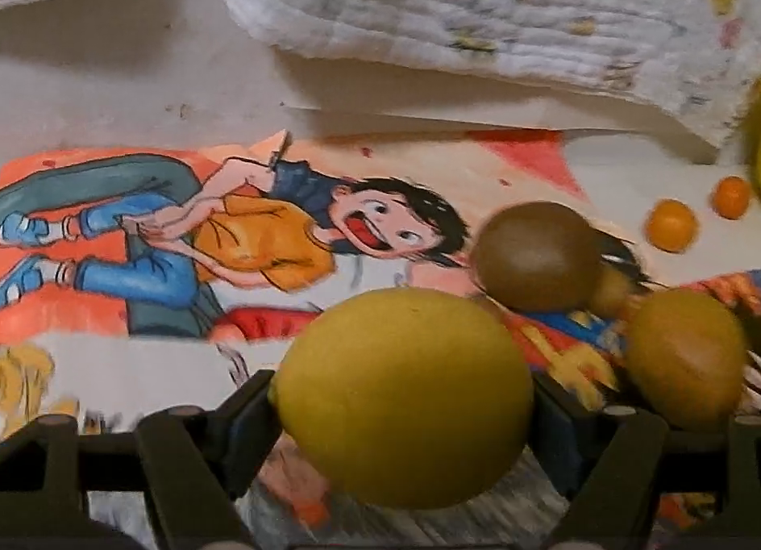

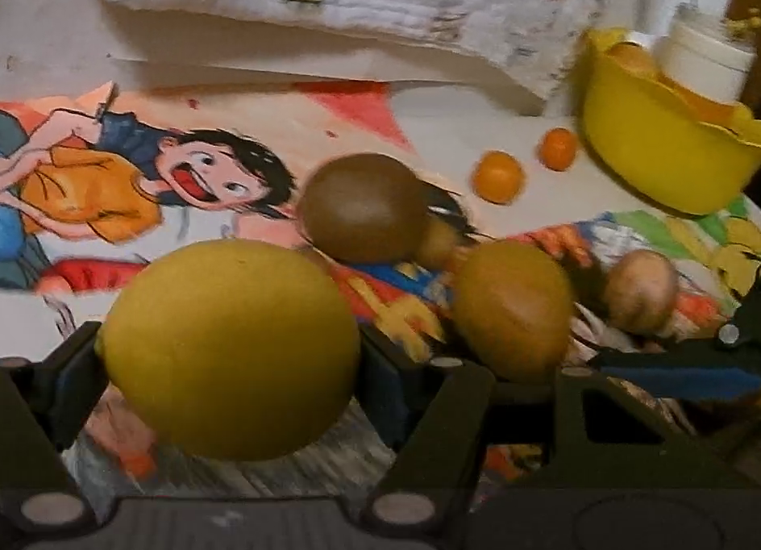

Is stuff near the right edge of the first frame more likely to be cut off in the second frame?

no

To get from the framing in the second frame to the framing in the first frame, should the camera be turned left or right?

left

